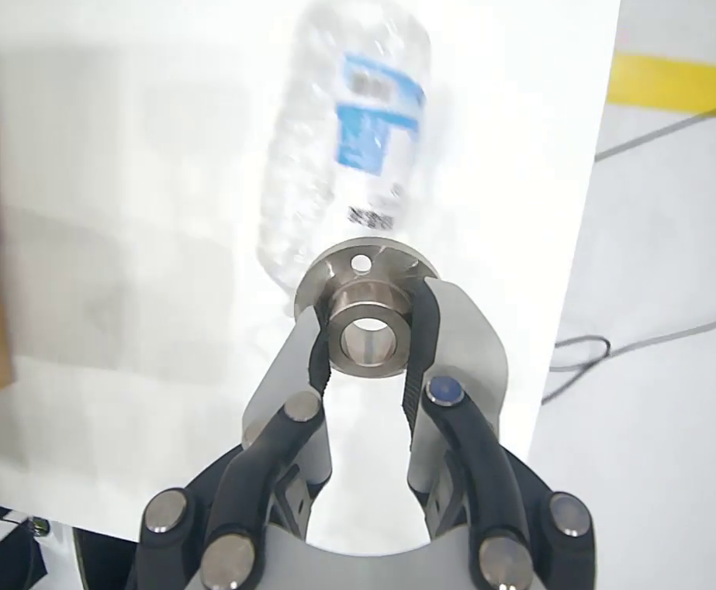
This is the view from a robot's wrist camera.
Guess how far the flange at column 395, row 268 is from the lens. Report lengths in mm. 125
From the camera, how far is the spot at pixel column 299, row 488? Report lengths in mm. 82
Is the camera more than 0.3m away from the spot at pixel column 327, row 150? no
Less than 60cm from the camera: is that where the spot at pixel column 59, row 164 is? yes
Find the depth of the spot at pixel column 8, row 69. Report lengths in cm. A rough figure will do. 26
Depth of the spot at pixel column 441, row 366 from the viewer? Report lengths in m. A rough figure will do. 0.09
